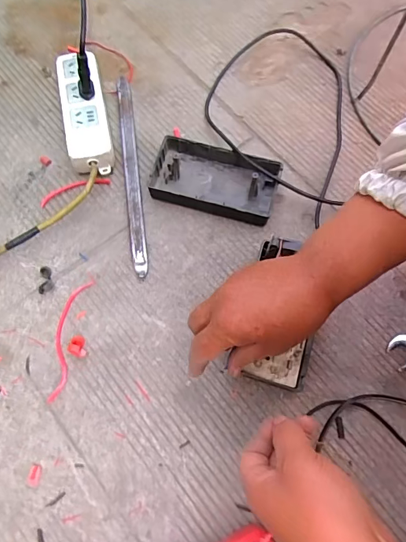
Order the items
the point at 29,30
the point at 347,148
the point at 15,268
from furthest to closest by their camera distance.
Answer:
1. the point at 29,30
2. the point at 347,148
3. the point at 15,268

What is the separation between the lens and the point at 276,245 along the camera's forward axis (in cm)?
43.1

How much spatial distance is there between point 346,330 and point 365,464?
13.7cm

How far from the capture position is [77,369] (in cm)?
44.1

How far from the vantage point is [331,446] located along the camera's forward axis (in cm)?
41.6

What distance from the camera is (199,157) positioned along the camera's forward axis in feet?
1.723

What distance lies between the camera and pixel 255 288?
1.042 feet

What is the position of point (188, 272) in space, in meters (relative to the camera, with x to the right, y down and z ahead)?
(-0.017, 0.002, 0.478)

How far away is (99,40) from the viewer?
1.961 feet

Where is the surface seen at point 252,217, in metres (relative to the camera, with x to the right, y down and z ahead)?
(0.058, -0.063, 0.479)

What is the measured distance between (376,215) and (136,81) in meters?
0.429

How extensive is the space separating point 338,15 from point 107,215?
46.0 cm

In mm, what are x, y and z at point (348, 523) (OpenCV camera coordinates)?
(86, 148, 239)

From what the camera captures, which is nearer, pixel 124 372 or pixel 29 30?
pixel 124 372

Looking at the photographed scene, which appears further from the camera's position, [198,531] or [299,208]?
[299,208]

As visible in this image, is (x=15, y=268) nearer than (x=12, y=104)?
Yes

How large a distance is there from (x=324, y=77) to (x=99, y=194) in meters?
0.356

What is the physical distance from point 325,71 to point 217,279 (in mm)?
349

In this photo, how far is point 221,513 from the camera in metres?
0.396

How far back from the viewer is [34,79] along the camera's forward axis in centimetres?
57.6

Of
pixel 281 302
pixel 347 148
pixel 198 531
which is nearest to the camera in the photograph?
pixel 281 302

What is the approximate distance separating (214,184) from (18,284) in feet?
0.861

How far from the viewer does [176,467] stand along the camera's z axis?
40.9 centimetres
